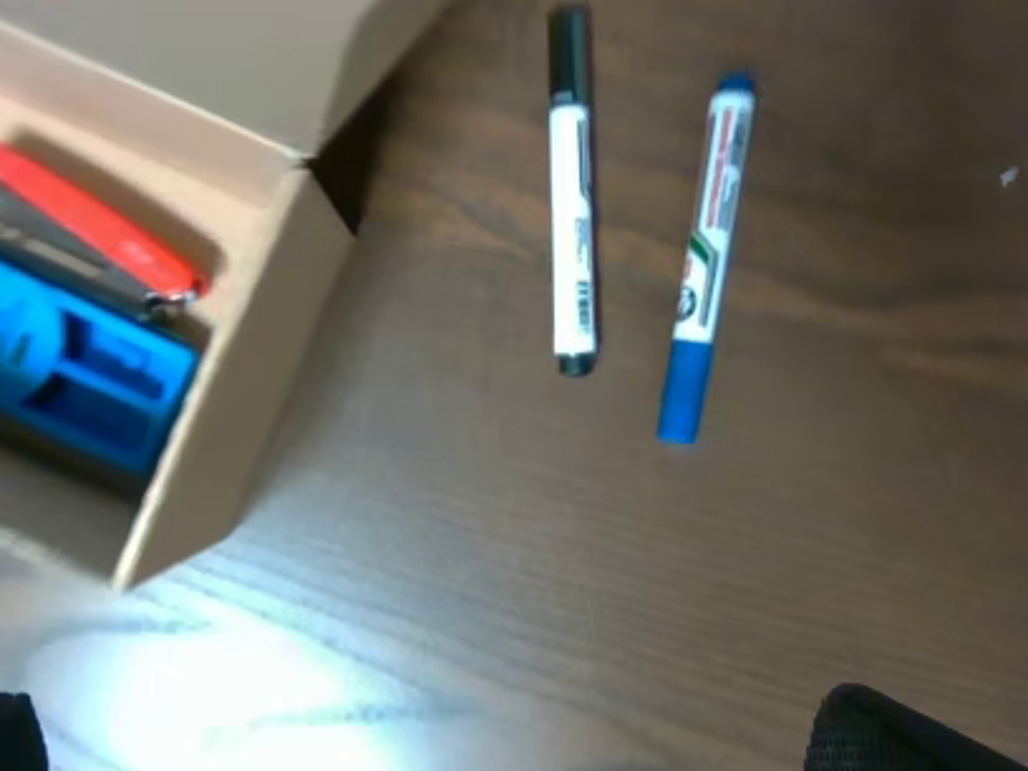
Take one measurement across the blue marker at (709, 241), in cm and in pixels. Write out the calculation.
Physical span ≈ 13.8 cm
Edges: (676, 441), (738, 73)
Apparent span = √((738 - 676)² + (441 - 73)²) = 373 px
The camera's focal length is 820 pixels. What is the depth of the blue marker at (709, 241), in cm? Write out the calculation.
Distance = focal length × physical span / apparent span = 820 × 13.8 / 373 = 30.3 cm
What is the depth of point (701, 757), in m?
0.326
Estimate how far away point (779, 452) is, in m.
0.319
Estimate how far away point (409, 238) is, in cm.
32.6
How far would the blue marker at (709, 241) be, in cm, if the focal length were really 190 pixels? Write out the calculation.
Distance = focal length × physical span / apparent span = 190 × 13.8 / 373 = 7.0 cm
